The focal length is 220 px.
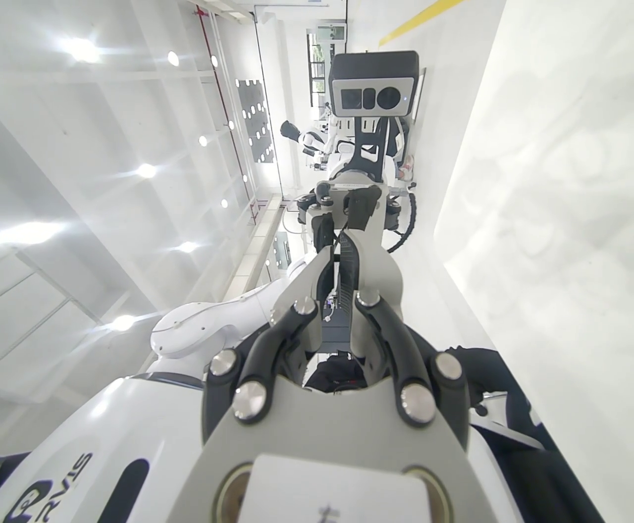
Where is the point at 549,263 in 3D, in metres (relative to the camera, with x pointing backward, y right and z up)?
(-0.258, 0.250, -0.023)

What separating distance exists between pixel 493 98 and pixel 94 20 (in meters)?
5.787

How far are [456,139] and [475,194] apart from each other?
5.283 feet

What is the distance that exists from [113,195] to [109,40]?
2452mm

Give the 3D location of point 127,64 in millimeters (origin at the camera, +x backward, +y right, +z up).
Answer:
(-3731, -3548, 3051)

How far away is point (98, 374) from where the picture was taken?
349.1 centimetres

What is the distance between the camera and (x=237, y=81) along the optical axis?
625.0cm

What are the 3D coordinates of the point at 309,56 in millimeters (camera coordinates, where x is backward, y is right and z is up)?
(-5817, -709, 4955)

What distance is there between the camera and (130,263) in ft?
12.603

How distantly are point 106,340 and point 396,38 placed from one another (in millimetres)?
6425

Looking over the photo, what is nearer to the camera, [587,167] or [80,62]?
[587,167]

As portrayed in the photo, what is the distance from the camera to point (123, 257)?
3735 millimetres

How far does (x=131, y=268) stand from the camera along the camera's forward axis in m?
3.855

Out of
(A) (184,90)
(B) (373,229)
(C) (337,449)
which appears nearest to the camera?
(C) (337,449)

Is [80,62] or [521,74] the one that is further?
[80,62]

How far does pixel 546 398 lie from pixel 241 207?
7.492 metres

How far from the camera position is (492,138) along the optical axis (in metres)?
0.354

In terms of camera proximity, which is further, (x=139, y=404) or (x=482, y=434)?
(x=482, y=434)

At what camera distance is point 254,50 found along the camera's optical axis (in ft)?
19.425

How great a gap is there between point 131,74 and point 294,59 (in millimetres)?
3811

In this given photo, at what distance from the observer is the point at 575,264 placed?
0.232m

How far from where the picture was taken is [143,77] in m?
3.996

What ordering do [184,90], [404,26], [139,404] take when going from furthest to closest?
[184,90] > [404,26] > [139,404]
